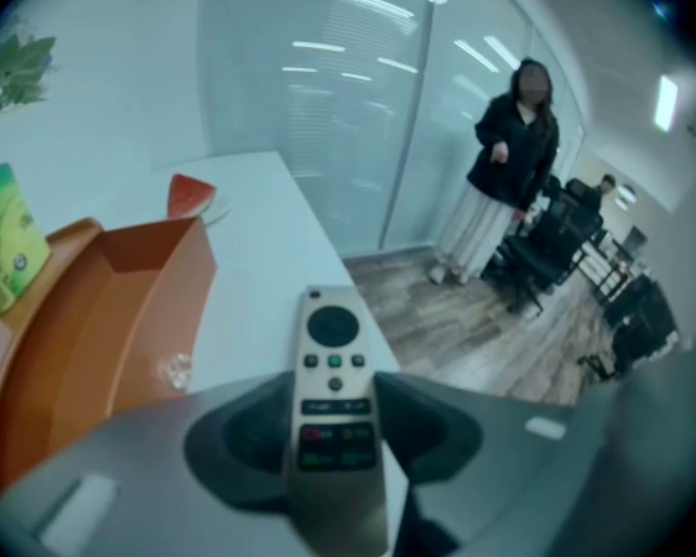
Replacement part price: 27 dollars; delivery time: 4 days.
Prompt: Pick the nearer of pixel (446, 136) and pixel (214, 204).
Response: pixel (214, 204)

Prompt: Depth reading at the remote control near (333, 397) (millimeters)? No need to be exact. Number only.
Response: 89

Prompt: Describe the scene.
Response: A gripper holds a remote control above a white table in an office, with an open orange-brown box and a piece of watermelon nearby. A woman in a dark top and a long pale skirt stands by a glass partition. Black office chairs and another person are farther back.

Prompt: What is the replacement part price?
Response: The replacement part price is 27 dollars.

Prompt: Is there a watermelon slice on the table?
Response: Yes, a red watermelon slice is on the white table.

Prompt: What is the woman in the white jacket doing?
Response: Her jacket is black, not white, and she is standing near an office chair.

